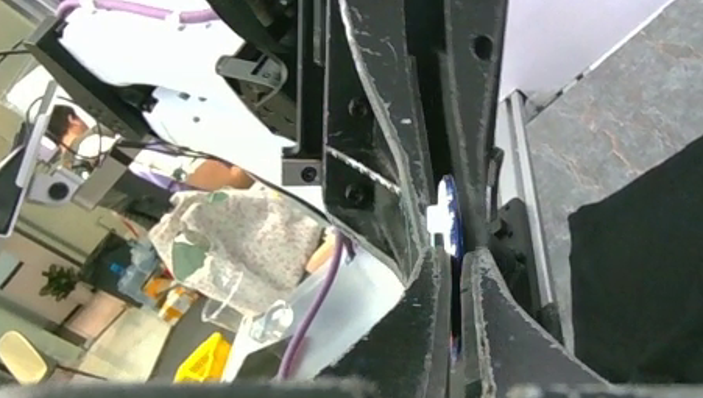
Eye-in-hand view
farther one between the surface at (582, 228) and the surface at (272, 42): surface at (582, 228)
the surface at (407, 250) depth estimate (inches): 7.4
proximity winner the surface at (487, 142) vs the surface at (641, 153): surface at (487, 142)
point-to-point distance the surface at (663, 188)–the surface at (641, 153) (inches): 2.3
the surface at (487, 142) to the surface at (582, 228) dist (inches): 14.6
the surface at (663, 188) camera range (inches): 18.7
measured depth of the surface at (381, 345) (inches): 3.6
